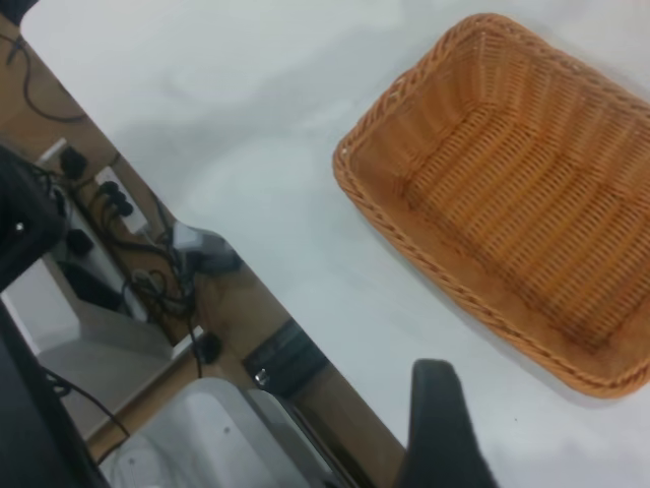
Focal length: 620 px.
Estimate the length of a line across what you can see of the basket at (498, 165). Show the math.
Real size ~ 21.0 cm
Opposite edges: (460, 304), (626, 91)
Size in pixels = sqrt((626 - 460)**2 + (304 - 91)**2) = 270 px
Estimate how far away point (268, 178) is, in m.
0.646
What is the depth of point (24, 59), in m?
2.046
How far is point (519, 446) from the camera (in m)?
0.505
